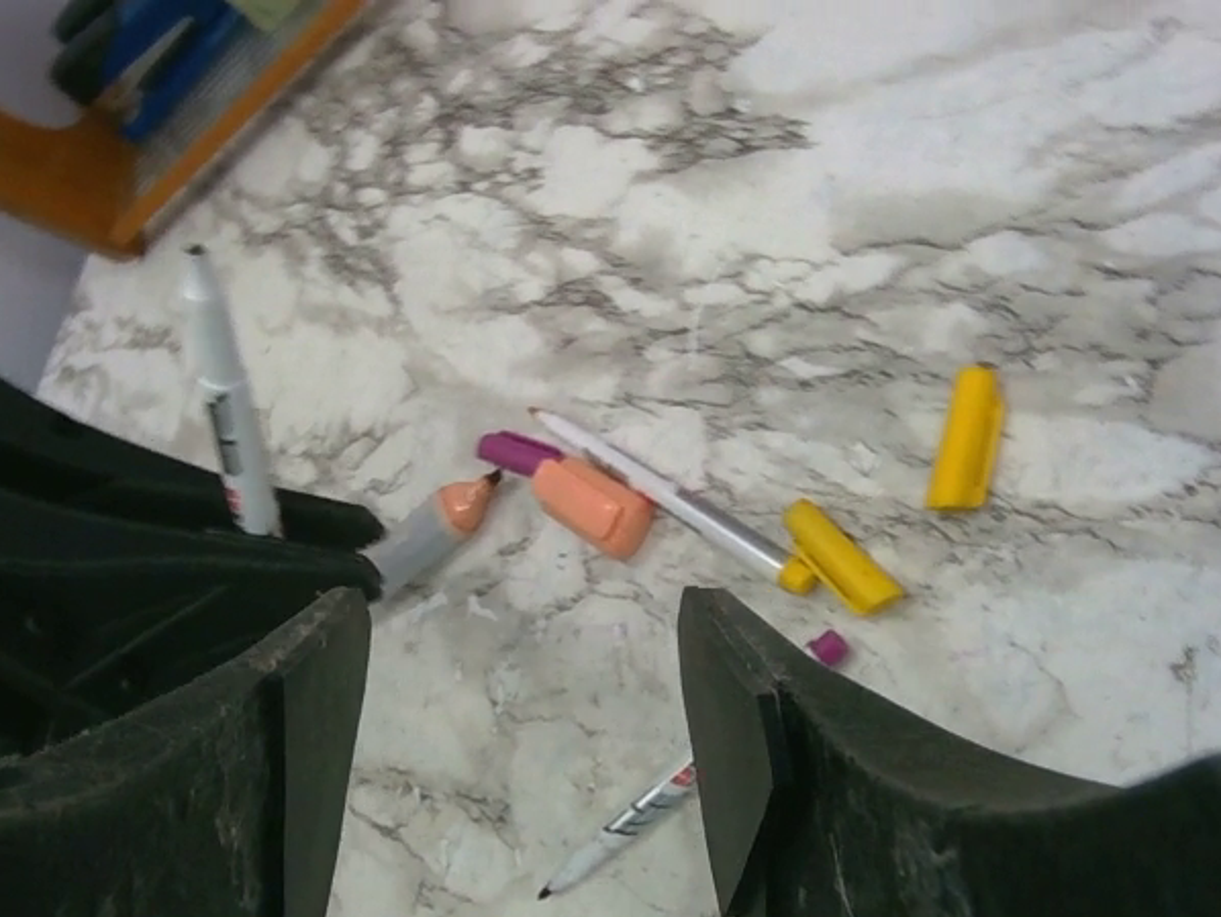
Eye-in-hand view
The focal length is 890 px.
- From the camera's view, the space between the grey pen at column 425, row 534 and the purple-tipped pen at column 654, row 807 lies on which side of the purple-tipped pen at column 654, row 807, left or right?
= left
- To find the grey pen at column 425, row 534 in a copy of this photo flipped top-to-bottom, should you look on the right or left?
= left
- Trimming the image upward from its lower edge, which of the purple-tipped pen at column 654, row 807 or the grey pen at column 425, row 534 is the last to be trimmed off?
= the grey pen
